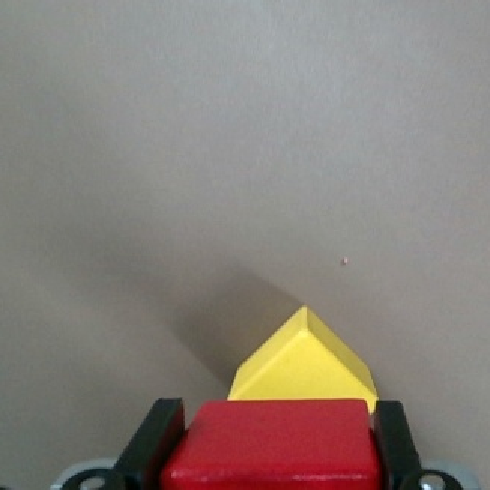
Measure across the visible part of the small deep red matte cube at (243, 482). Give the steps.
Real size ≈ 4.8 cm
Opposite edges: (161, 482), (381, 482)
Size in pixels = 381 − 161 = 220 px
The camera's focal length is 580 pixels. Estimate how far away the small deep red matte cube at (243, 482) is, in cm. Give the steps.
Distance from the camera = focal length × real size ÷ size in pixels = 580 × 4.8 ÷ 220 = 12.7 cm
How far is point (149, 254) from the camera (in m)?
0.302
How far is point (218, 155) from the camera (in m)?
0.299
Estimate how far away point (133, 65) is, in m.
0.296
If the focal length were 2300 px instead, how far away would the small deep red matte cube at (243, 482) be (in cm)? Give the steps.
Distance from the camera = focal length × real size ÷ size in pixels = 2300 × 4.8 ÷ 220 = 50.2 cm
